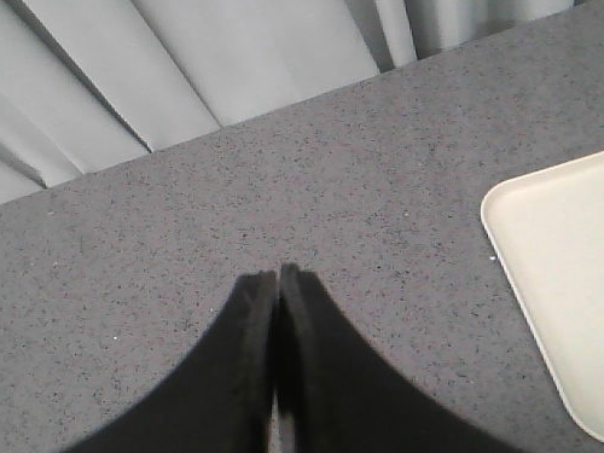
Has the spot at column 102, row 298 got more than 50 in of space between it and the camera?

nope

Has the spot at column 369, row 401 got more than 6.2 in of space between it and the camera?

nope

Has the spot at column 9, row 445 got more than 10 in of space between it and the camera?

yep

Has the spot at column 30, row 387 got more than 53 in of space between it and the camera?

nope

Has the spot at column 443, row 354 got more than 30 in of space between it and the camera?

nope

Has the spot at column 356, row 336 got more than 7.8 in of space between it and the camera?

nope

